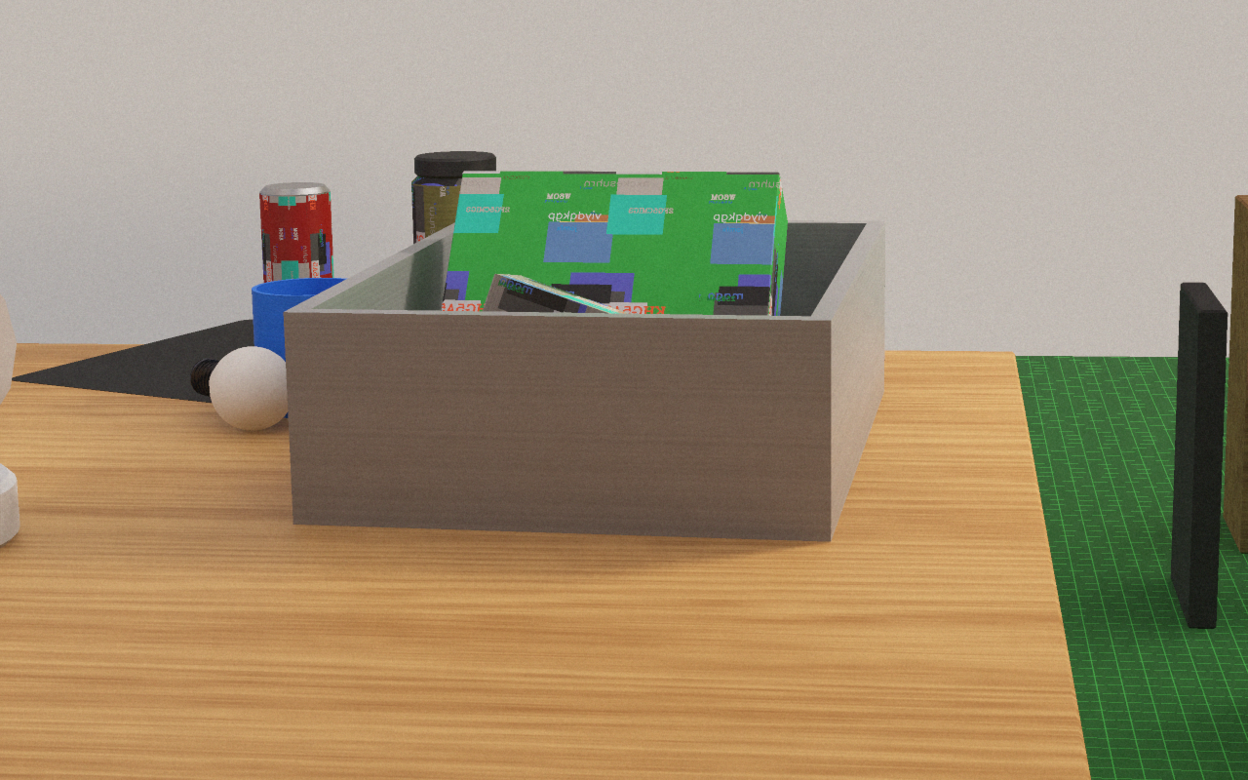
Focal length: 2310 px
Of the two, the spot at (576, 343) and the spot at (620, 194), which is closest to the camera? spot at (576, 343)
how much further back is the spot at (1099, 453) compared to the bulb @ (245, 387)
Use feet. 11.4
What depth would a depth sensor at the camera report for the spot at (355, 297)? Use feet. 4.4
What's the distance between the bulb @ (245, 387) and the spot at (576, 343)? Use feet. 1.1
Along the viewing direction, how far away is the spot at (682, 554)? Use feet. 4.0
